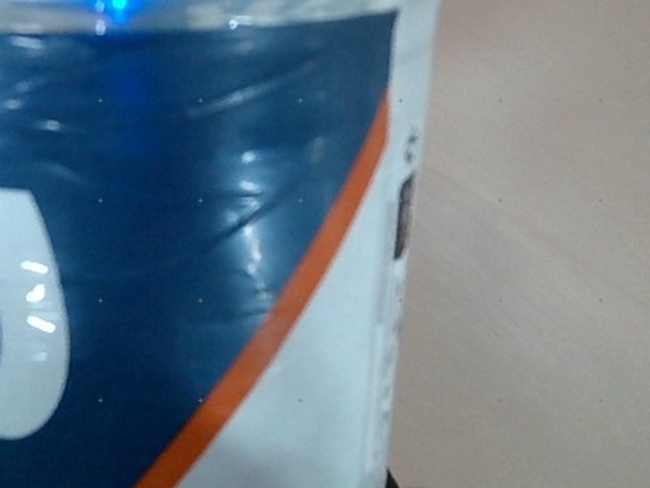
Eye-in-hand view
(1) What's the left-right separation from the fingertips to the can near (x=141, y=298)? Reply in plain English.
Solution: About 3mm left, I think.
